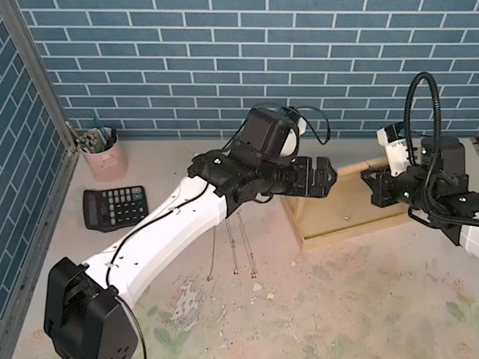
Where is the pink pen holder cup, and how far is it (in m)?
(111, 165), 1.077 m
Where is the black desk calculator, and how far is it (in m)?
(104, 209), 1.050 m
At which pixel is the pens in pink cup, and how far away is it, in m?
(94, 140), 0.989 m
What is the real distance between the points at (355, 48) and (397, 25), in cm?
10.5
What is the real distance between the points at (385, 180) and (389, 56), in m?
0.43
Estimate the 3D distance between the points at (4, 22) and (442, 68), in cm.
102.6
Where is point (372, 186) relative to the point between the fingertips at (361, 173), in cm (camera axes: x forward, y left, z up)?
-3.7, -1.3, -2.5
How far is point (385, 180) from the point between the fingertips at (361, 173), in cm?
10.7
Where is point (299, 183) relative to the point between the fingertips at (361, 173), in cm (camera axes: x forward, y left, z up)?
-17.0, 14.0, -1.8
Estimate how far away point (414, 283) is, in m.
0.96
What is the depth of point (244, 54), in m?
1.05
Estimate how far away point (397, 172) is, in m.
0.78
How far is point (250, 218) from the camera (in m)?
1.06
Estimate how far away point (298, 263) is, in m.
0.99
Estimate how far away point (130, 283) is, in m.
0.47
